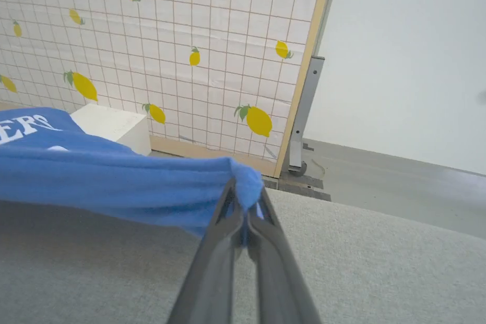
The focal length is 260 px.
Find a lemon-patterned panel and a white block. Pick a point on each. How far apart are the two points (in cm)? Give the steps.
Lemon-patterned panel: pixel (173, 52), depth ≈ 71.4 cm
White block: pixel (115, 126), depth ≈ 78.2 cm
Difference in the image plane ≈ 27.5 cm
Depth difference = 78.2 - 71.4 = 6.8 cm
Straight-line distance = √(difference in the image plane² + depth difference²) = √(27.5² + 6.8²) = 28.3 cm
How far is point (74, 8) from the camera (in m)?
0.69
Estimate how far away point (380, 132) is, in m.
0.88
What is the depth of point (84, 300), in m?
0.18
